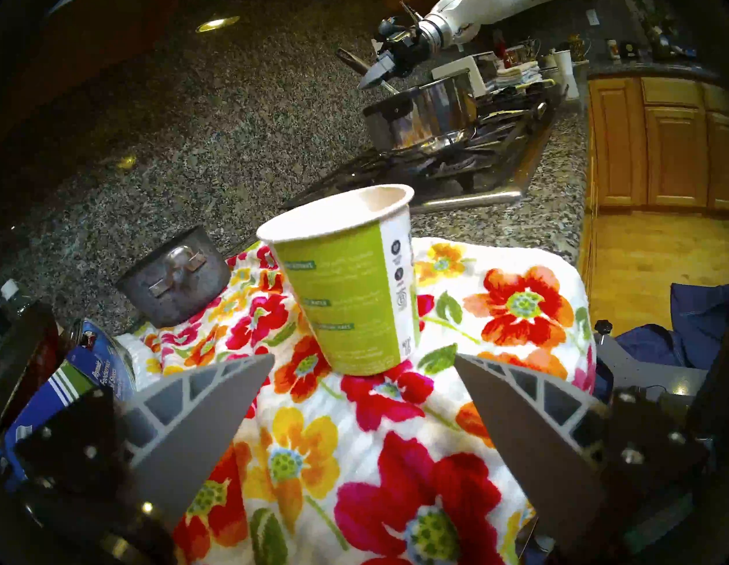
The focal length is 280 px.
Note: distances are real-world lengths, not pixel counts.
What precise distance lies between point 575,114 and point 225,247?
0.79m

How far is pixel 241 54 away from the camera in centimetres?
57.4

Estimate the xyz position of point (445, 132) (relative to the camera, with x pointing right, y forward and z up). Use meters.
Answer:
(0.132, 0.436, 0.243)

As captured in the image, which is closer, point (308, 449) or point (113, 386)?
point (308, 449)

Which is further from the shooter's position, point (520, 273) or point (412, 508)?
point (520, 273)

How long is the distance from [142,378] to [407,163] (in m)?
0.49

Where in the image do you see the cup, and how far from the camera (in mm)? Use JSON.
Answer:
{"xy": [346, 281], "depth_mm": 130}

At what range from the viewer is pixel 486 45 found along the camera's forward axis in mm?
1587

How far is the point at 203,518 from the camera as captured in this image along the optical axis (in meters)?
0.12

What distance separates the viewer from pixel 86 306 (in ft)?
1.38

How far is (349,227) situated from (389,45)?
1.847 feet

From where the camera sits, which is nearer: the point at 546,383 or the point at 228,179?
the point at 546,383

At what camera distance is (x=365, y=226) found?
119 mm

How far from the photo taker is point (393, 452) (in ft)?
0.42

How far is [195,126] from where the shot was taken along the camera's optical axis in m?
0.53

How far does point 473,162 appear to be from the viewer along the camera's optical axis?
0.41 metres

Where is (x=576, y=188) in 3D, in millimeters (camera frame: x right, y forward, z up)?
(226, 271, 100)

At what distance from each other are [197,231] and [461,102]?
452 millimetres
